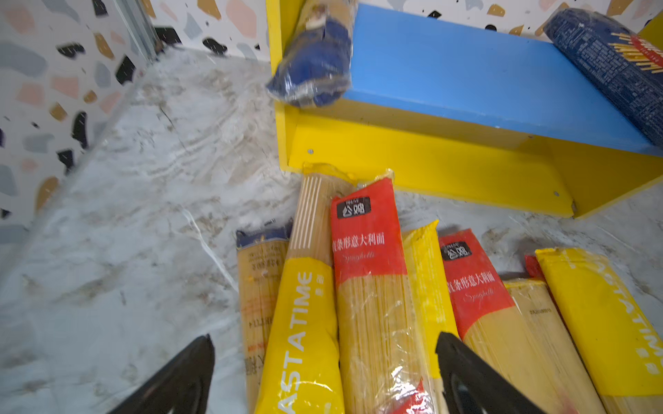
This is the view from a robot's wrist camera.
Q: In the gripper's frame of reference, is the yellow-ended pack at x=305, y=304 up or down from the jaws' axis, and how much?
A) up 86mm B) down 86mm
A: B)
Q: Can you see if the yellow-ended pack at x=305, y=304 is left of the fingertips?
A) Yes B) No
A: A)
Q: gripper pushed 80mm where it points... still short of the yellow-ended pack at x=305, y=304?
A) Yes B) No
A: A)
